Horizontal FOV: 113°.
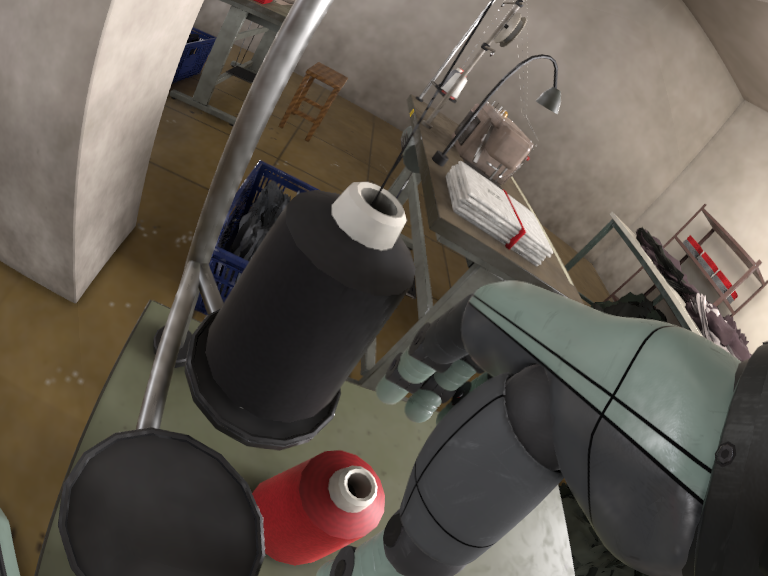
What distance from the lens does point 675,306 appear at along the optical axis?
1895 millimetres

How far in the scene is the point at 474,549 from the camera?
8.7 cm

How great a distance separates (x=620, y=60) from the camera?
325.3 centimetres

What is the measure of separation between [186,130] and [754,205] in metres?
5.42

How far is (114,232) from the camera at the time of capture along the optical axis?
106.8 centimetres

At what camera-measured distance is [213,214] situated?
21.3cm

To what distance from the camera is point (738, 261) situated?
9.863 ft

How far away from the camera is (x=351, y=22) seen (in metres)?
3.21

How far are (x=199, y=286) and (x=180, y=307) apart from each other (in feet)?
0.09

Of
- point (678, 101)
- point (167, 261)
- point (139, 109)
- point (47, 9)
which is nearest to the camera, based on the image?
point (47, 9)

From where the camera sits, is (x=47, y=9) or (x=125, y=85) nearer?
(x=47, y=9)

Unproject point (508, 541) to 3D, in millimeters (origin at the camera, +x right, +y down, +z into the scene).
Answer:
(140, 284, 357)

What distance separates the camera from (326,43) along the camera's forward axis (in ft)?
11.01

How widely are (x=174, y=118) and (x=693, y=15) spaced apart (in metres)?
5.32

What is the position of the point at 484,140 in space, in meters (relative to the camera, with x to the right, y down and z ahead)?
(0.337, -0.494, 1.213)

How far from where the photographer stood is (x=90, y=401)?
81.1 cm

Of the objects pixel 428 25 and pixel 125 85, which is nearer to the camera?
pixel 125 85

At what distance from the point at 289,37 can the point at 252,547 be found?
0.748ft

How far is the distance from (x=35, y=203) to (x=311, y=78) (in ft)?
7.56

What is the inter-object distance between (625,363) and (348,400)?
0.34m

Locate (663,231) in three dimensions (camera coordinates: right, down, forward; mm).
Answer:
(3634, -735, 4127)

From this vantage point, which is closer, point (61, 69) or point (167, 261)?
point (61, 69)

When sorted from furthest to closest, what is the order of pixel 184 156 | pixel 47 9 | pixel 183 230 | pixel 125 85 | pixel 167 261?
pixel 184 156 → pixel 183 230 → pixel 167 261 → pixel 125 85 → pixel 47 9
